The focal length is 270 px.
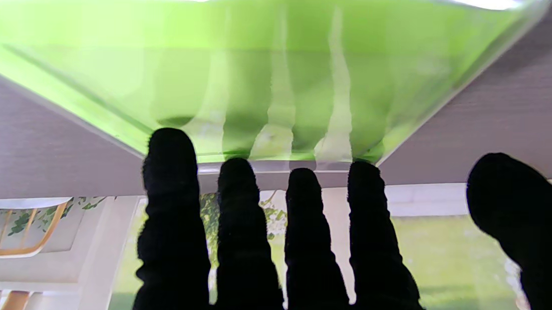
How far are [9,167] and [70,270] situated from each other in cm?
24.7

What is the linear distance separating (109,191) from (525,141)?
0.396 m

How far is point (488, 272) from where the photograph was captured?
0.262 metres

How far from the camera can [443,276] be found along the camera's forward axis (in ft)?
0.900

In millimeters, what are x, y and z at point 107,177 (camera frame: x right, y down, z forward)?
(-156, 21, 265)

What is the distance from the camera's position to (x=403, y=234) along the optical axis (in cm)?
30.2

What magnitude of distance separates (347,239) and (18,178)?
336 millimetres

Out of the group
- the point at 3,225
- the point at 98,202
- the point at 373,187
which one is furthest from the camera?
the point at 3,225

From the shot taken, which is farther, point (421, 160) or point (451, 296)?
point (451, 296)

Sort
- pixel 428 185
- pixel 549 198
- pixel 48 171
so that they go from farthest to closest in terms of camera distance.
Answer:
pixel 428 185, pixel 48 171, pixel 549 198

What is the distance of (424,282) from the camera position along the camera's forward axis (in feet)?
0.912

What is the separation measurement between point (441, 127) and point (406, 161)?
77mm

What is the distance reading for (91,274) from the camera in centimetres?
39.6

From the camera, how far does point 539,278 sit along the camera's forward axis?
2.03 inches

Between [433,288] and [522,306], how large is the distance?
0.078 m

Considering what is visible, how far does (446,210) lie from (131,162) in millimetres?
322

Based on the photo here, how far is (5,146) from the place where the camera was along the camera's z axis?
0.611ft

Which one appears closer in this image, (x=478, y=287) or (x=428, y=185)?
(x=478, y=287)

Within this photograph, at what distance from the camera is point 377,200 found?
11.0 cm

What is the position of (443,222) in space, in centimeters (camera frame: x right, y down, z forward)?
(18.9, 7.6, 29.4)

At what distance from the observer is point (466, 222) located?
0.287 meters

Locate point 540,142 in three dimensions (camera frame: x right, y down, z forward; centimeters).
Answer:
(18.2, -0.8, 17.2)

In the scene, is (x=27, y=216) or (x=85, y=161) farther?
(x=27, y=216)
